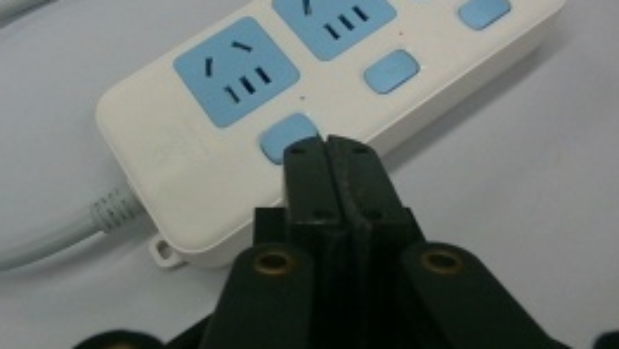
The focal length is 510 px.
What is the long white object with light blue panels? It is a power strip.
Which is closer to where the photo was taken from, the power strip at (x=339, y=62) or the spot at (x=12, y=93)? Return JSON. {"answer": "power strip at (x=339, y=62)"}
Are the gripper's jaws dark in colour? Yes, the gripper's jaws are dark in colour.
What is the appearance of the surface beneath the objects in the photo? The surface is plain, smooth and light grey.
